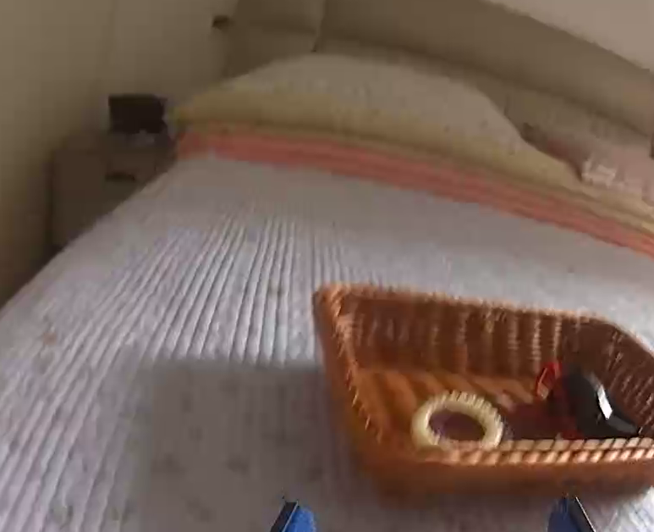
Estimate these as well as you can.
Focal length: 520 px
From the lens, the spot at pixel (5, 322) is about 0.386 meters away.
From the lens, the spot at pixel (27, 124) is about 1.355 meters away.
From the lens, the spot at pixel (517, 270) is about 0.745 meters away.
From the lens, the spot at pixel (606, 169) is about 1.223 meters away.
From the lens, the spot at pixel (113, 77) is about 1.812 meters away.
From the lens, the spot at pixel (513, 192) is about 1.206 meters away.
